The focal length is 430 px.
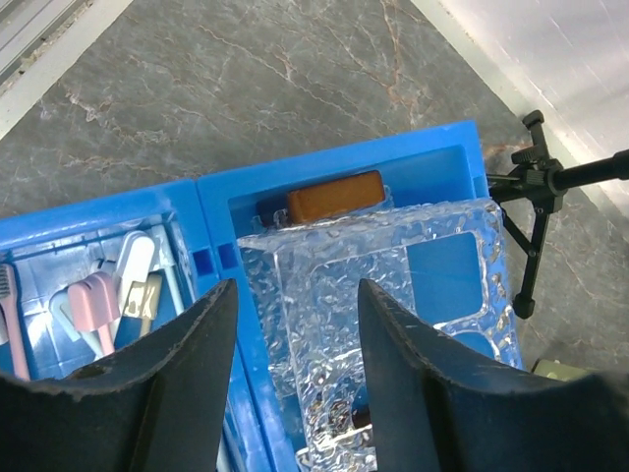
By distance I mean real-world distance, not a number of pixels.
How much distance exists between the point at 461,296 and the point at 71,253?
0.23 metres

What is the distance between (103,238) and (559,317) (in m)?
0.40

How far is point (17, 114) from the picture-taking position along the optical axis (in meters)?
0.25

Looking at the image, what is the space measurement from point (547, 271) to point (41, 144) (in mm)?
421

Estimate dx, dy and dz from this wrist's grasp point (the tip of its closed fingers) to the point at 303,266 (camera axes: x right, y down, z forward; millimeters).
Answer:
(2, -8, 6)

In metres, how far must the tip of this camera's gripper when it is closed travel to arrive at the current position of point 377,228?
0.04

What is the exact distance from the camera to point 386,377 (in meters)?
0.10

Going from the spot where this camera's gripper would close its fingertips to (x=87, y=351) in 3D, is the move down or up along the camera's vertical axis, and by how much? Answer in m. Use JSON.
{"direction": "down", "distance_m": 0.052}

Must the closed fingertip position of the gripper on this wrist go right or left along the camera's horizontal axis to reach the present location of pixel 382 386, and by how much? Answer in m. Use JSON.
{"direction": "right", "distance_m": 0.023}

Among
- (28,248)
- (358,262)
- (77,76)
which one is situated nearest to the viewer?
(358,262)

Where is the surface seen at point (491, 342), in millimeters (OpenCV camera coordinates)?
(77, 46, 185)

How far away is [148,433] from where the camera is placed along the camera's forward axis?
2.37 inches

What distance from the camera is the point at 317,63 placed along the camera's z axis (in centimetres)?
31.9

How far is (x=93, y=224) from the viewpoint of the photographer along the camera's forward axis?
165 millimetres

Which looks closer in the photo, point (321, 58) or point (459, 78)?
point (321, 58)

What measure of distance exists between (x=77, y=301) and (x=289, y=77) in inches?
8.11

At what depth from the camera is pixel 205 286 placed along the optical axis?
0.593 feet

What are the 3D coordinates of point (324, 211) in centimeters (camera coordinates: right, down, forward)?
(0.5, -1.3, 23.3)

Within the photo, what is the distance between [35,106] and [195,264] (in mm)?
168

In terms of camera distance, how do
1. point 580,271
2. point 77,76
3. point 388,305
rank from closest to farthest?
point 388,305
point 77,76
point 580,271

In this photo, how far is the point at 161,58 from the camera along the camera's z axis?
0.28m

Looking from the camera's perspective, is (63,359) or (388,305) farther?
(63,359)

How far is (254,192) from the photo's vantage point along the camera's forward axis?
0.19 m

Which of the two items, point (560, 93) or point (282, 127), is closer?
point (282, 127)

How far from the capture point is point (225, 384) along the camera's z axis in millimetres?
120

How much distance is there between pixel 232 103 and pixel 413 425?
26.3 centimetres

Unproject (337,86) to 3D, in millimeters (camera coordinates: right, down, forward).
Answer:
(17, -114, 324)
